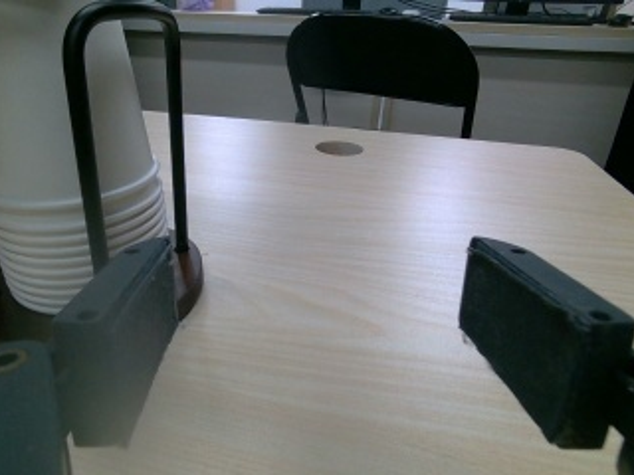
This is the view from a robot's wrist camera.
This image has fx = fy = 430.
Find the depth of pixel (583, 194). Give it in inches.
14.6 inches
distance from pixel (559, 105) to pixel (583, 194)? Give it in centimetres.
123.3 centimetres
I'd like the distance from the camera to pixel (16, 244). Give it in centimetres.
15.8 centimetres
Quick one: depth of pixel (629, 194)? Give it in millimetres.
377 millimetres
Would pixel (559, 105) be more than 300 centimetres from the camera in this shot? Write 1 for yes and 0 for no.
0
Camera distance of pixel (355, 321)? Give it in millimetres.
207 millimetres
